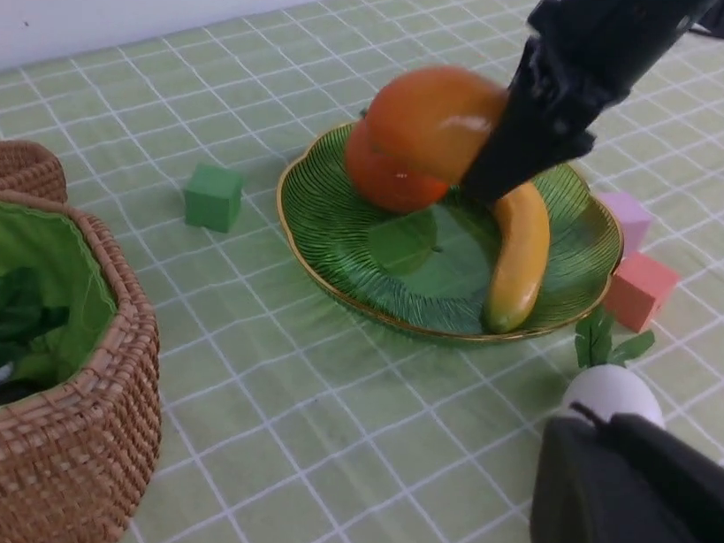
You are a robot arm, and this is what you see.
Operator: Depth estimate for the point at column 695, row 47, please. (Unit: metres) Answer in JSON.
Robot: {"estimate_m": 0.990}
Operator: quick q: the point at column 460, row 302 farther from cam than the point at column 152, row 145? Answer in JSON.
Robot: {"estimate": false}
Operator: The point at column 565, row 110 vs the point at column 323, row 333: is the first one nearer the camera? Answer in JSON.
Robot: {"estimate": true}
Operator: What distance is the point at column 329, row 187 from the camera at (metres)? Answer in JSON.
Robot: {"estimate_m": 0.611}
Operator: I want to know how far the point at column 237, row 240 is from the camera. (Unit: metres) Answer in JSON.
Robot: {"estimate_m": 0.615}
